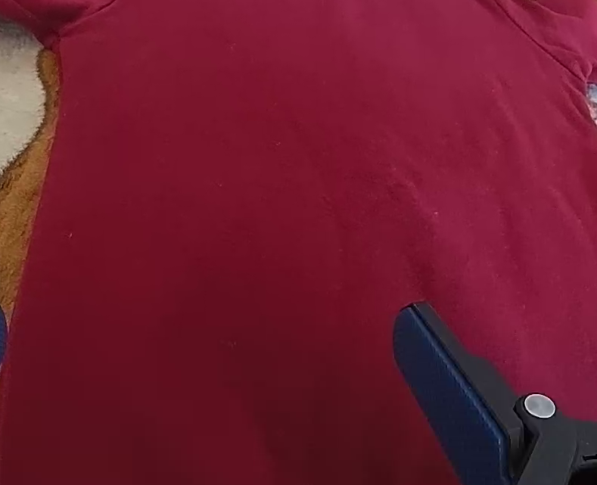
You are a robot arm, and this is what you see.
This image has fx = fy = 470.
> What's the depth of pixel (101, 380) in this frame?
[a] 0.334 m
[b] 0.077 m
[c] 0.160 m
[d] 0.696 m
c
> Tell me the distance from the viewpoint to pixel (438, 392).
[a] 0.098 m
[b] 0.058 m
a
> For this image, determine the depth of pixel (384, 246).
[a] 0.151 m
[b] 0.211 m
b
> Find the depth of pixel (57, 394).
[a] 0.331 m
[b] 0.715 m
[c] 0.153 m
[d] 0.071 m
c
